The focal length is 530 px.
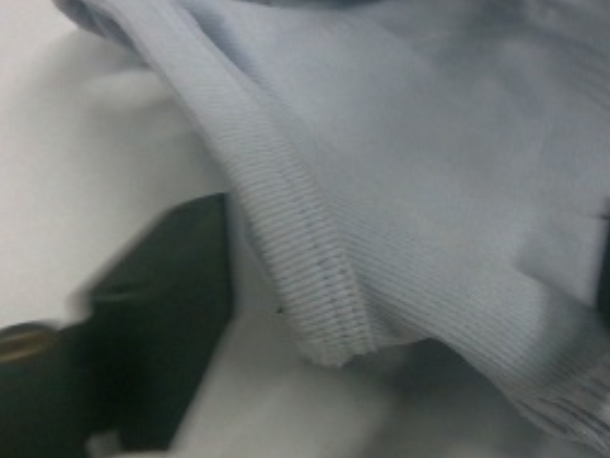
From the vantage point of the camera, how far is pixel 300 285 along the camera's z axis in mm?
78

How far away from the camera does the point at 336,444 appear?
12.5cm

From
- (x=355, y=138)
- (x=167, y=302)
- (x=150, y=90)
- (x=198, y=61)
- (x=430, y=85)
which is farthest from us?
(x=150, y=90)

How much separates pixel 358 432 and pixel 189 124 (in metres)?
0.107

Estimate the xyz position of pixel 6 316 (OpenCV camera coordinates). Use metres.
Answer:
(-0.072, 0.021, 0.137)

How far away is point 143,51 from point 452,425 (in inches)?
4.30

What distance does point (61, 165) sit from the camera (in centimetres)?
16.1

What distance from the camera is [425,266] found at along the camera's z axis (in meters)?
0.078

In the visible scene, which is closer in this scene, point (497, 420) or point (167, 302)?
point (167, 302)

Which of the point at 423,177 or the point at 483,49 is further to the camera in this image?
the point at 483,49

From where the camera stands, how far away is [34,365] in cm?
5.8

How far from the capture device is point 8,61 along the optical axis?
18.1 centimetres

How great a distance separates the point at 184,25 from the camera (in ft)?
0.334

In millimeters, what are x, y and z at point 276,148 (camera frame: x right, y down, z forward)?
(-4, -13, 86)

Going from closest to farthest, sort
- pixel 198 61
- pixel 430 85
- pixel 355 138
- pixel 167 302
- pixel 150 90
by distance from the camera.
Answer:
pixel 167 302, pixel 198 61, pixel 355 138, pixel 430 85, pixel 150 90

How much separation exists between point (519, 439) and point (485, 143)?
0.078m

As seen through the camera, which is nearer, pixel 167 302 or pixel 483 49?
pixel 167 302

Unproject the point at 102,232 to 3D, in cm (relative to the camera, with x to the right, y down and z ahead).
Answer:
(-5.4, 0.1, 15.0)

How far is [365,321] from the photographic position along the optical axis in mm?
79

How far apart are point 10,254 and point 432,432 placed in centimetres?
11.7

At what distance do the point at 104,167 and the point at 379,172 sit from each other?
0.088 meters

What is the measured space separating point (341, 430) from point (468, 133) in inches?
3.27

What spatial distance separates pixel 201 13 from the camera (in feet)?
0.430
